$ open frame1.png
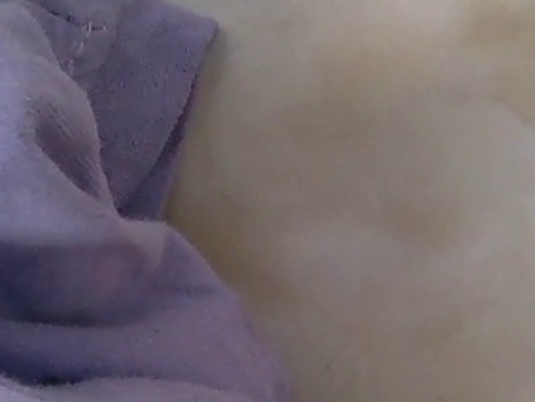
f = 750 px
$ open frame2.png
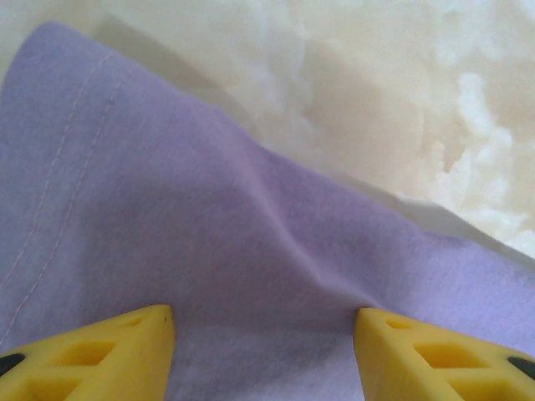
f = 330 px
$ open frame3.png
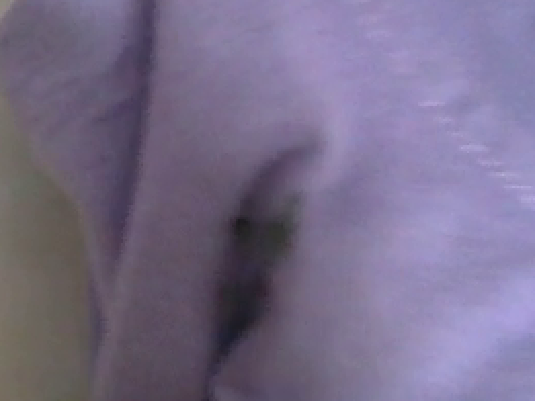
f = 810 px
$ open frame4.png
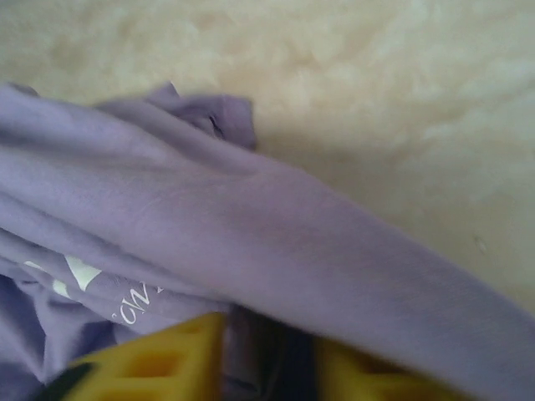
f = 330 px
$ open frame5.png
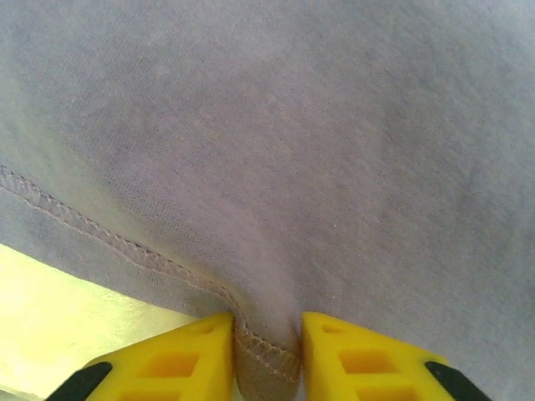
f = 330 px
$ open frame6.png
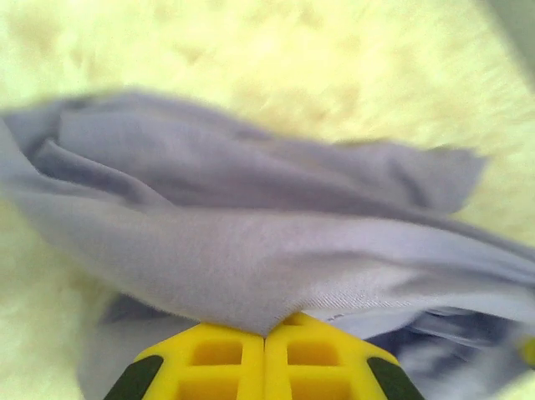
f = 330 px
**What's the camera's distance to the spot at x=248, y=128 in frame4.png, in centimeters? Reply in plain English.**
The camera is 25cm from the spot at x=248, y=128 in frame4.png.

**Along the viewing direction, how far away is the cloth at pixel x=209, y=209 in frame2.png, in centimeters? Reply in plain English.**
Estimated at 10cm.

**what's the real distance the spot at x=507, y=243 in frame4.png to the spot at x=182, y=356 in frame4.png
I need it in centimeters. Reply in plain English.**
Looks like 16cm.

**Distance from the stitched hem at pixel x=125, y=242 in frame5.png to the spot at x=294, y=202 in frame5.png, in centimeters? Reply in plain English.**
Around 5cm, point to point.

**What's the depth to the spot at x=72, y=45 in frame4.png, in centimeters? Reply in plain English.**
I'd say 44cm.

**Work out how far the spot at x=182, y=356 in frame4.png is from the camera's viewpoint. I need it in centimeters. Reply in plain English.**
Somewhere near 7cm.

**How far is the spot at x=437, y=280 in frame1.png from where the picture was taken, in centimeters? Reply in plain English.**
Looks like 13cm.

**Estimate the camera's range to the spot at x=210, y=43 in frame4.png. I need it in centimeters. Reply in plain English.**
Roughly 32cm.

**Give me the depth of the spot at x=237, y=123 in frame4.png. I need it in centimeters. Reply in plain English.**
25cm, roughly.

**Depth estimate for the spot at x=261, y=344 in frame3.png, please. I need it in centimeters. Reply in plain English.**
It's 11cm away.

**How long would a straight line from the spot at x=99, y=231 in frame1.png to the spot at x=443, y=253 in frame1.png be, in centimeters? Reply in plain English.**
approx 6cm

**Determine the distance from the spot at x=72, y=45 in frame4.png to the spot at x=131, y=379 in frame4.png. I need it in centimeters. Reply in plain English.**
They're about 52cm apart.

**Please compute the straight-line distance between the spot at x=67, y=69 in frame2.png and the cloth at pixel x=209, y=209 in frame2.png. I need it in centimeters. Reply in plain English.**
Straight line: 6cm.

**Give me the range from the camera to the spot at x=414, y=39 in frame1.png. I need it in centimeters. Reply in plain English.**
It's 13cm away.

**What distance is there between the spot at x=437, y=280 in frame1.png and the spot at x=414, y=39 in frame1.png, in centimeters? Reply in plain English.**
4cm or so.

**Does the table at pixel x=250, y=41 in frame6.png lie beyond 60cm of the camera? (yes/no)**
No.

